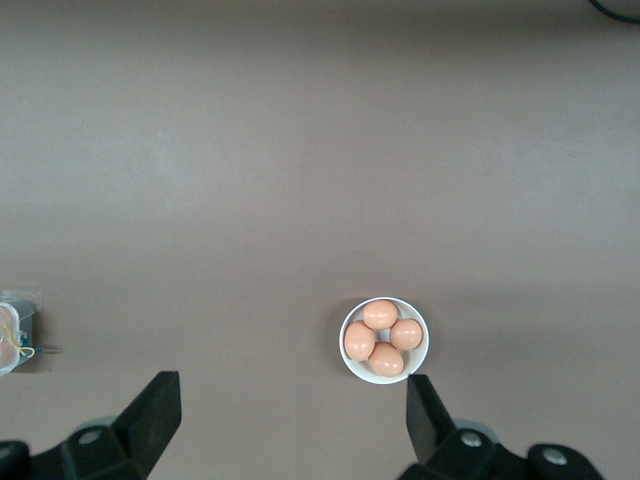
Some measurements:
The actual distance between the tan egg seen at (385, 360) and the white bowl seen at (414, 357) is close to 0.046 meters.
The tan egg seen at (385, 360) is approximately 0.043 meters in width.
